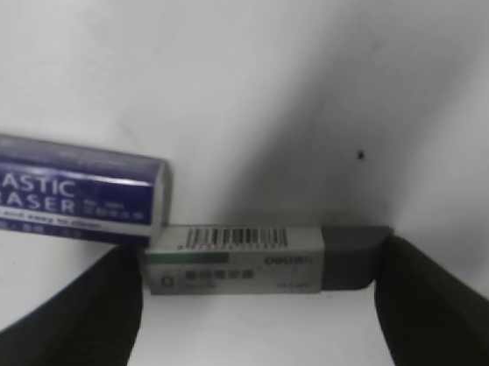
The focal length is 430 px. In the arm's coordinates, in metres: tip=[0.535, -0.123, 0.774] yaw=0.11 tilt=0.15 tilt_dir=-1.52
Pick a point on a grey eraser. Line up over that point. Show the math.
Grey eraser: pixel (263, 258)
Going straight down, the gripper lands at: (260, 275)
Error right in the picture ~ 0.001 m
Error up in the picture ~ 0.010 m
Picture right, in the arm's axes = (cos(yaw), sin(yaw)) = (cos(0.11), sin(0.11)) = (0.994, 0.110)
Picture up, in the arm's axes = (-sin(yaw), cos(yaw)) = (-0.110, 0.994)
Move = error right * picture right + error up * picture up = 0.001 * (0.994, 0.110) + 0.010 * (-0.110, 0.994) = (0.000, 0.010) m
Target = tip + move = (0.535, -0.123) + (0.000, 0.010) = (0.535, -0.113) m
Distance to move = sqrt(0.000**2 + 0.010**2) = 0.010 m
Lined up to begin with (within 0.02 m)? 0.010 < 0.02, so yes
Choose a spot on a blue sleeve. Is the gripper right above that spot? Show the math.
Blue sleeve: pixel (71, 197)
Going straight down, the gripper lands at: (260, 275)
Error right in the picture ~ -0.043 m
Error up in the picture ~ 0.031 m
Picture right, in the arm's axes = (cos(yaw), sin(yaw)) = (cos(0.11), sin(0.11)) = (0.994, 0.110)
Picture up, in the arm's axes = (-sin(yaw), cos(yaw)) = (-0.110, 0.994)
Move = error right * picture right + error up * picture up = -0.043 * (0.994, 0.110) + 0.031 * (-0.110, 0.994) = (-0.046, 0.026) m
Target = tip + move = (0.535, -0.123) + (-0.046, 0.026) = (0.489, -0.097) m
Distance to move = sqrt((-0.046)**2 + 0.026**2) = 0.053 m
Lined up (within 0.02 m)? 0.053 >= 0.02, so no
